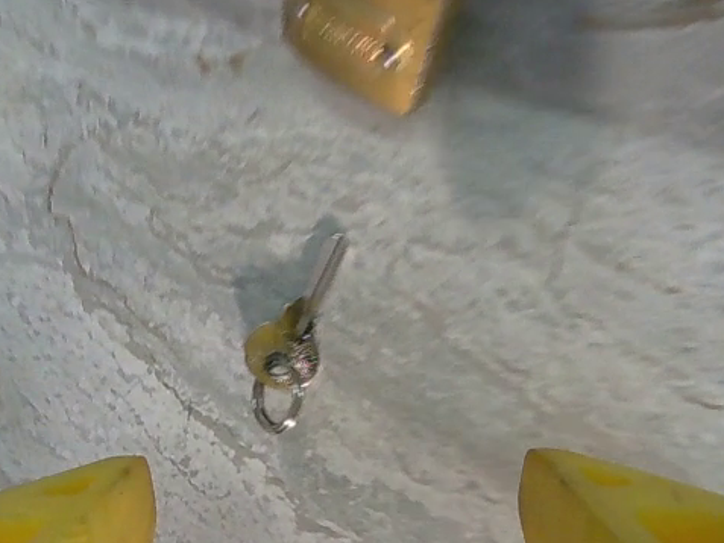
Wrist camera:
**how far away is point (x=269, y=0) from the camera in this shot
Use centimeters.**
Looks like 11.7 cm.

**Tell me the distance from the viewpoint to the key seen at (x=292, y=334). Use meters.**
The camera is 0.122 m from the key seen at (x=292, y=334).

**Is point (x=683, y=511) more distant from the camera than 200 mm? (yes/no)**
no

